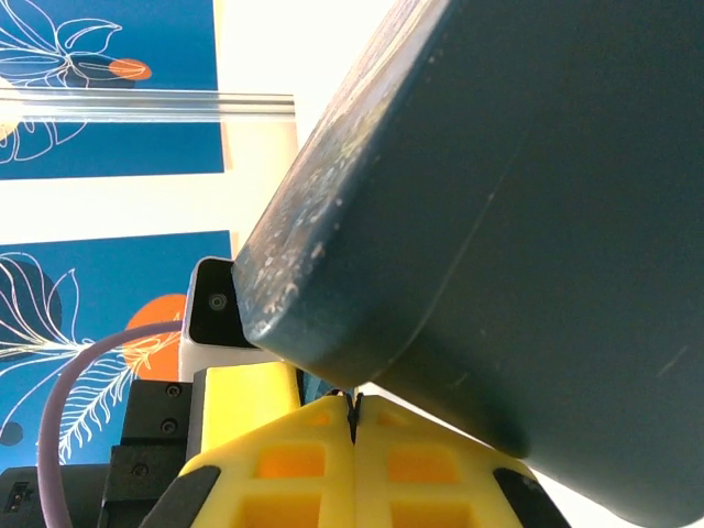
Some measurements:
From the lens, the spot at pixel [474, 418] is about 0.07 m away.
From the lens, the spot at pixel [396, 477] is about 0.07 m away.
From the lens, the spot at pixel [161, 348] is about 0.73 m away.
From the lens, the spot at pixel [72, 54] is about 0.63 m away.
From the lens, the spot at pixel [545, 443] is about 0.07 m away.
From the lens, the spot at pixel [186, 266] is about 0.76 m away.
